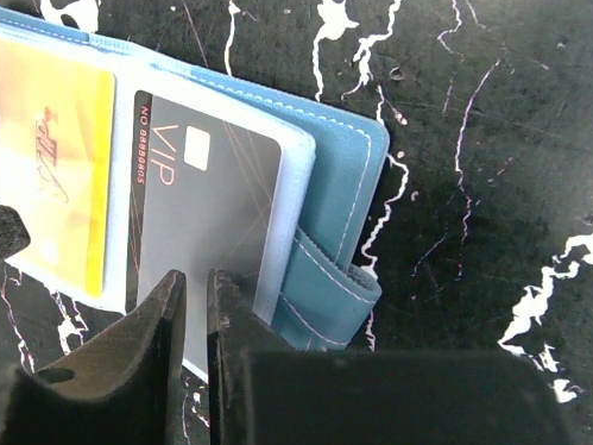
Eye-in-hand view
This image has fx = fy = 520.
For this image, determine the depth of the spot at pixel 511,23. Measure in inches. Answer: The spot at pixel 511,23 lies at roughly 4.5 in from the camera.
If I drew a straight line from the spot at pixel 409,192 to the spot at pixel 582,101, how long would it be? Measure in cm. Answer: Between the spot at pixel 409,192 and the spot at pixel 582,101, the distance is 4.1 cm.
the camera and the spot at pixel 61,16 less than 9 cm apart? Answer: No.
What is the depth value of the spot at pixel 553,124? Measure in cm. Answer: The spot at pixel 553,124 is at a depth of 11.8 cm.
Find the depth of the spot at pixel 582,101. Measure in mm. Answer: The spot at pixel 582,101 lies at roughly 114 mm from the camera.
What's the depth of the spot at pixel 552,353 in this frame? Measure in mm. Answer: Along the camera's viewing axis, the spot at pixel 552,353 is 135 mm out.
